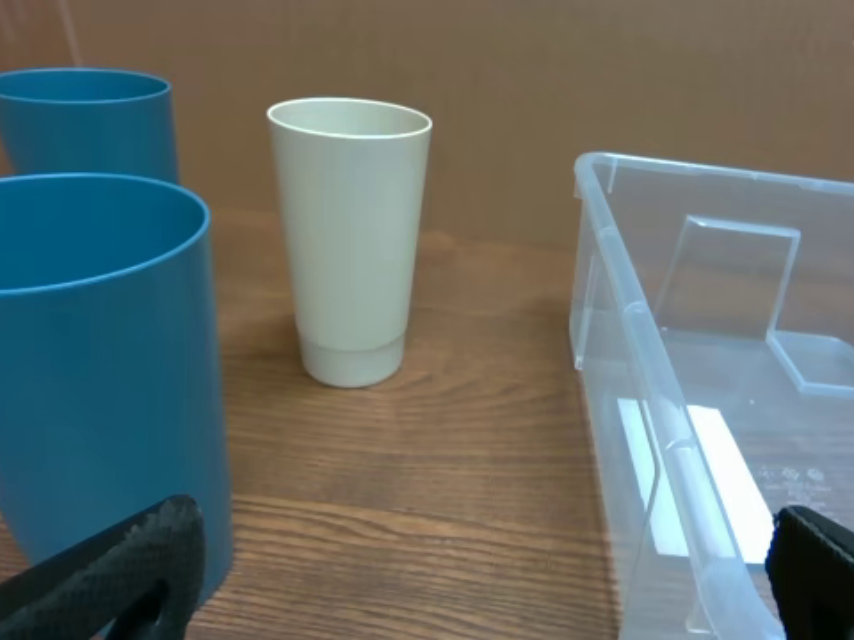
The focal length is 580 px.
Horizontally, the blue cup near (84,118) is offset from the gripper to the left.
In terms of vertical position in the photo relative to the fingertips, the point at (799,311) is further up.
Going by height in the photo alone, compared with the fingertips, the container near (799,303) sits higher.
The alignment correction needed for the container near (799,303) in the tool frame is 24.1 centimetres right and 11.3 centimetres down.
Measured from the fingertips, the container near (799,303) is 43.2 centimetres away.
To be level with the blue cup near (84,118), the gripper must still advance 23.5 centimetres.
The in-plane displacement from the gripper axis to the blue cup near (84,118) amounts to 20.6 centimetres left and 3.7 centimetres up.
